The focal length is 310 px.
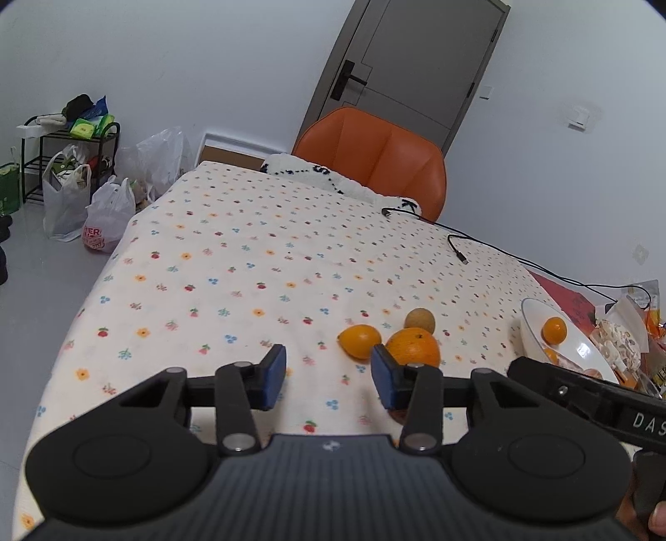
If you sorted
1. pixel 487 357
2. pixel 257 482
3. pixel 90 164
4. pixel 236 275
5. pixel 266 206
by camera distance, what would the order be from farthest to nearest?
pixel 90 164
pixel 266 206
pixel 487 357
pixel 236 275
pixel 257 482

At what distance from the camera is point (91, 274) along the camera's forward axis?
3.346 feet

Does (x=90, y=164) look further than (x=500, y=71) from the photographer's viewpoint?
No

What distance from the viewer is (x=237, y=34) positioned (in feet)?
3.725

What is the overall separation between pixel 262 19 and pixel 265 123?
59.2 cm

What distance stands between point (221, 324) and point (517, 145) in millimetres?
1539

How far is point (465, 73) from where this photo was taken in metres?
1.424

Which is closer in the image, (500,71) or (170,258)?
(170,258)

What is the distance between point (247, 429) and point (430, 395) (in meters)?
0.051

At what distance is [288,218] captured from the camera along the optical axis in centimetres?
35.9

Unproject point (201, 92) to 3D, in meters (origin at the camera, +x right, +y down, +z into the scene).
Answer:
(-0.667, -0.958, 1.279)

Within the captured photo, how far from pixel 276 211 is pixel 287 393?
24.9cm

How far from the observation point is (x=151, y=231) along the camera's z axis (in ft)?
0.765

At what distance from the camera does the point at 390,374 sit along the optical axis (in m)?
0.110

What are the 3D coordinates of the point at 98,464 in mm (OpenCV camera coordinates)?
(-48, 38, 41)

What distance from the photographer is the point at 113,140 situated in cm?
122.5

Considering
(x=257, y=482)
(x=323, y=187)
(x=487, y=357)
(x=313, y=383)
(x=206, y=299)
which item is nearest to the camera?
(x=257, y=482)

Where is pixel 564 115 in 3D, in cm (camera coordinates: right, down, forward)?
(101.4, -71.1, 91.8)

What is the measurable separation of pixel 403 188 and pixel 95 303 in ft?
2.936

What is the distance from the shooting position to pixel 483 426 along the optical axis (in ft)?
0.198

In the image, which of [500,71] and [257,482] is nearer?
[257,482]

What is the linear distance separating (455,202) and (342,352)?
1.605m

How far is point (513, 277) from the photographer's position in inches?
21.34
